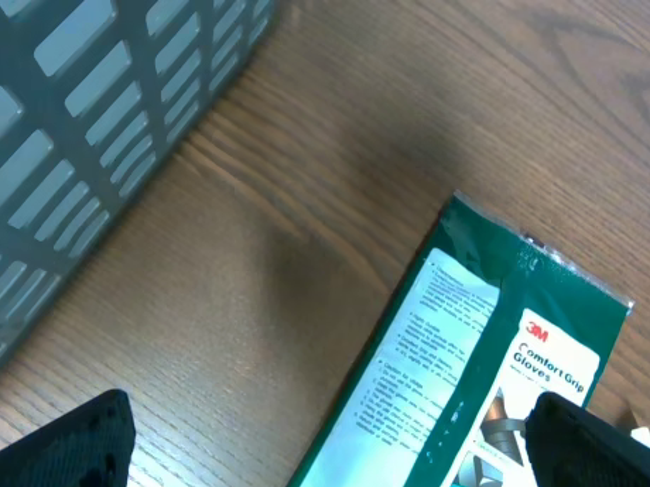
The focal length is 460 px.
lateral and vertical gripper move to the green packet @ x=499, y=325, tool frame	0.11 metres to the right / 0.09 metres down.
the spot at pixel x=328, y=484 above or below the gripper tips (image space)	Below.
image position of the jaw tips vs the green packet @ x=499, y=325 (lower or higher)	Lower.
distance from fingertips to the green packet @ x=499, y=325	0.21 metres.
